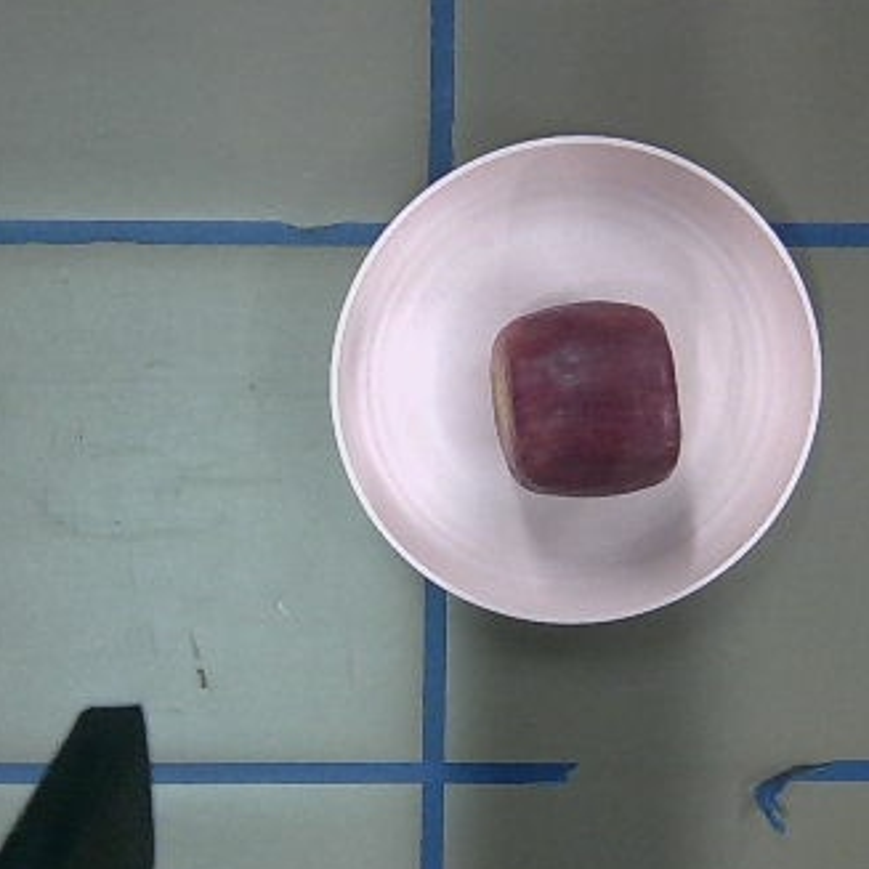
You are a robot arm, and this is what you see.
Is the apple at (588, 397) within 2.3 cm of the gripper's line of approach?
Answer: No.
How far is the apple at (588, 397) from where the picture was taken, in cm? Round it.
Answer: 44 cm.
